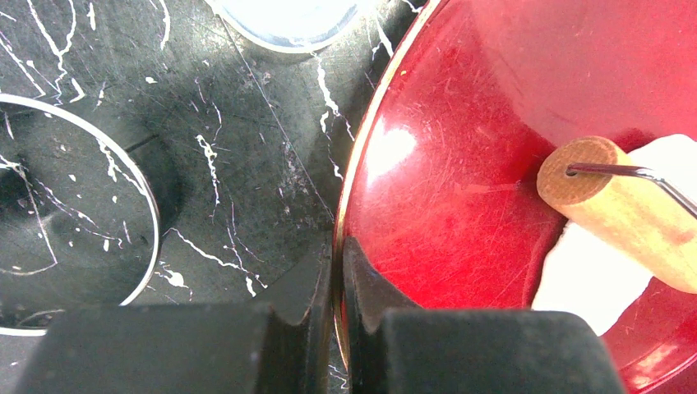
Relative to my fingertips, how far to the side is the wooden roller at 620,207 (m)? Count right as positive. 0.11
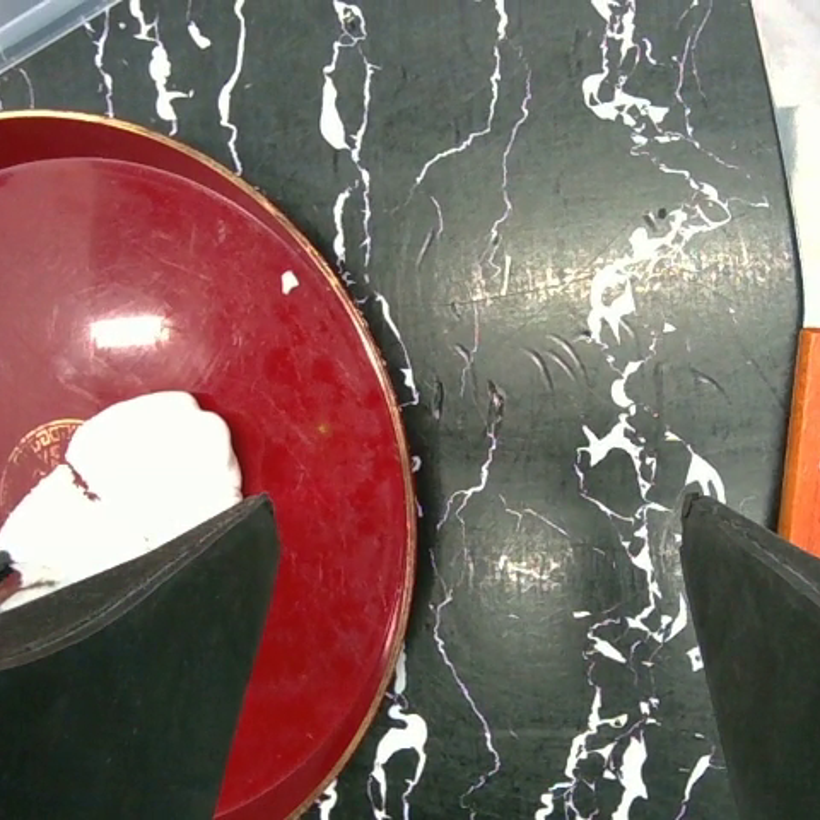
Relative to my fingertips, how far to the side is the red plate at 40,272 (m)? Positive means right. -0.17
